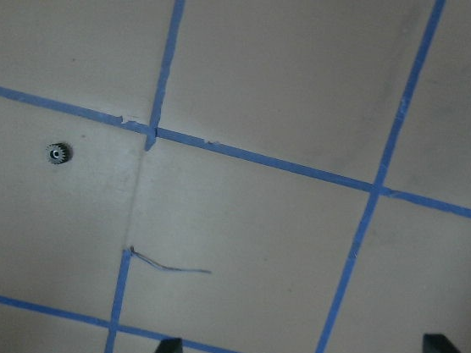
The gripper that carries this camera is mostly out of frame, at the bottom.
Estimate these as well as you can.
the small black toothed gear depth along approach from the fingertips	0.264 m
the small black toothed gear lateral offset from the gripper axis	0.235 m left
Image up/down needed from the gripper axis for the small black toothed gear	up
